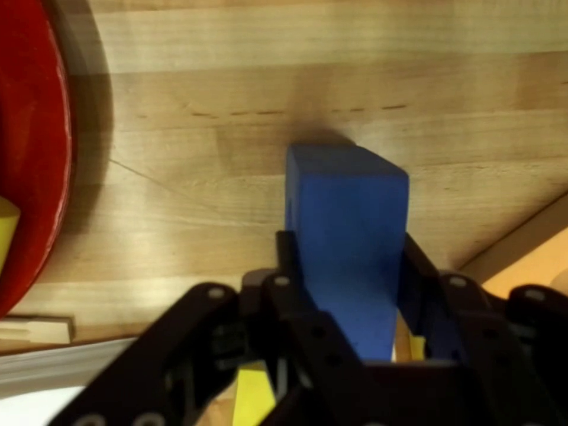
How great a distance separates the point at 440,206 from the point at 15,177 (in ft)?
0.678

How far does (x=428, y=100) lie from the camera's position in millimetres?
210

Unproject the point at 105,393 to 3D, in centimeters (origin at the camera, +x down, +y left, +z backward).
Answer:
(3.5, 3.4, -8.2)

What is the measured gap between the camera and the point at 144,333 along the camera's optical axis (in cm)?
10.0

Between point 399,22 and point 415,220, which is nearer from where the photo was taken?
point 399,22

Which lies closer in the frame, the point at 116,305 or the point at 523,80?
the point at 523,80

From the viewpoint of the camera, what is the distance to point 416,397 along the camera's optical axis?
3.40 inches

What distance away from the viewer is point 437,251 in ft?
0.762

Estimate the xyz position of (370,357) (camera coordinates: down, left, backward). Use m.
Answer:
(0.053, -0.031, -0.159)

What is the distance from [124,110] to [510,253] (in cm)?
19.9

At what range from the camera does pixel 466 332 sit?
0.097m

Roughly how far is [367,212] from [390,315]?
0.039m

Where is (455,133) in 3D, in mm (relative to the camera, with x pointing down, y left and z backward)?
(-39, -84, -215)

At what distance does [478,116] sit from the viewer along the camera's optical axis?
0.701 feet

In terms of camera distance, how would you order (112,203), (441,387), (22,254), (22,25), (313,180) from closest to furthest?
(441,387)
(313,180)
(22,25)
(22,254)
(112,203)

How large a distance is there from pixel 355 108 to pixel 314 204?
0.084 meters

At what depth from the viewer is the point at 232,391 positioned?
236mm

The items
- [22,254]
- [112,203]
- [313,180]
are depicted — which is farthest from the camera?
[112,203]

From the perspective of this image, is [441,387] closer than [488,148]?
Yes

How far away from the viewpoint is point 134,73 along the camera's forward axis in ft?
0.655

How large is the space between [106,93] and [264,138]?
0.077 m

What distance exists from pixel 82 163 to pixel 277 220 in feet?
0.331

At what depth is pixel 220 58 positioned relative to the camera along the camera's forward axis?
20.0cm
